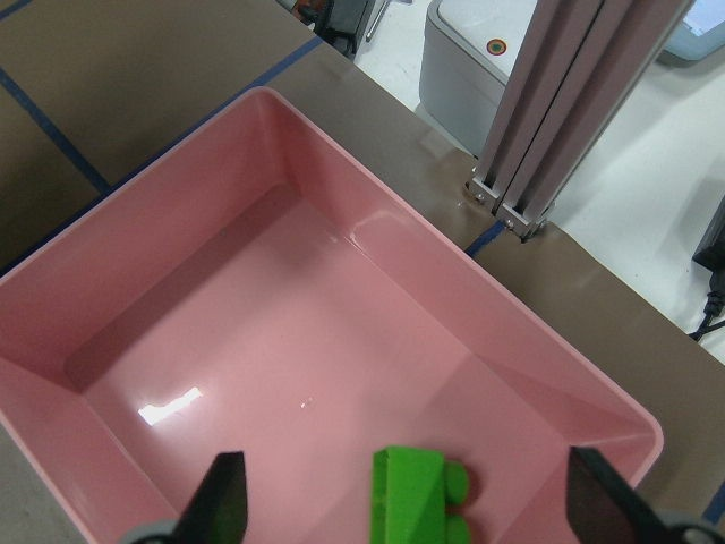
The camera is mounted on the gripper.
Question: Camera distance of point x=349, y=345 (centimeters)? Roughly is fine. Spell it out.
Answer: forty centimetres

Question: Say the depth of point x=461, y=28. (Unit: centimeters) Roughly is fine. Spell it out.
Answer: forty-nine centimetres

Question: What's the camera-distance offset of point x=454, y=28 beyond point x=230, y=141 (centimeters)? Roughly is fine. Spell it out.
Answer: twelve centimetres

Question: Is point x=186, y=372 nearer the camera than point x=189, y=20 is?
Answer: yes

Question: Find the depth of point x=122, y=160. (Unit: centimeters) Roughly is fine. Spell it out.
Answer: forty-six centimetres

